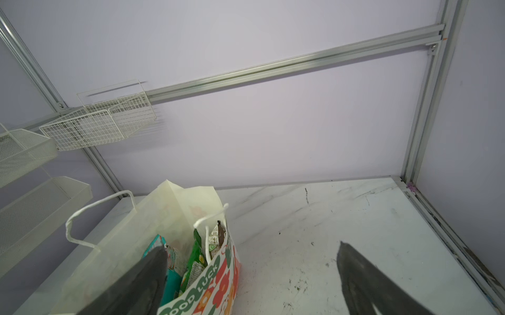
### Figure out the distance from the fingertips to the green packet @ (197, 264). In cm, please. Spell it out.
twenty-seven centimetres

